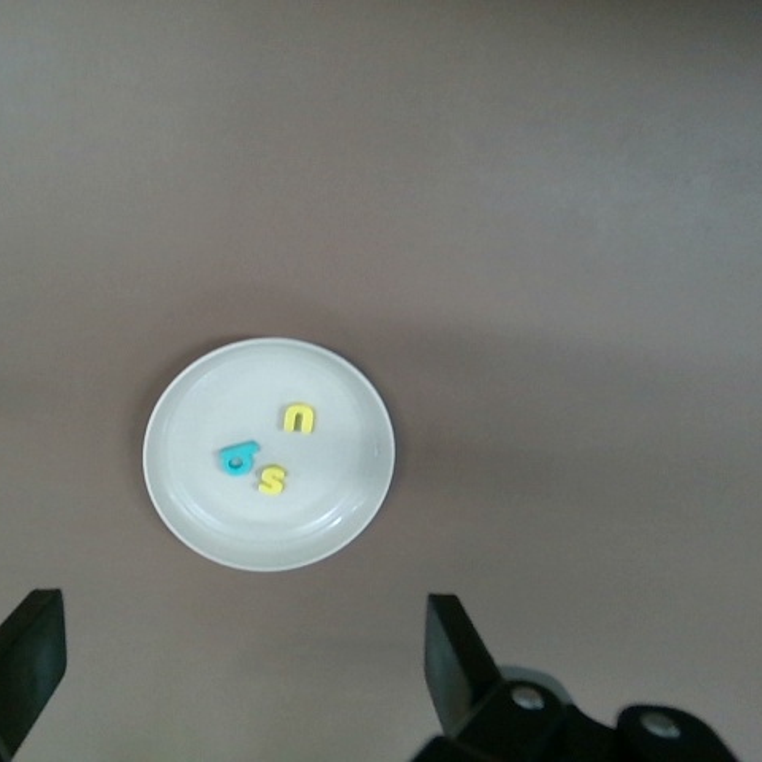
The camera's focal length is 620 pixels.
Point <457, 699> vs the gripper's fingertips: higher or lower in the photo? lower
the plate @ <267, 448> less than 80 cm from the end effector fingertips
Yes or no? yes
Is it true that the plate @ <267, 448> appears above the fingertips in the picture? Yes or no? yes
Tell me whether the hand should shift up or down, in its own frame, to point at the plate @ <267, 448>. down
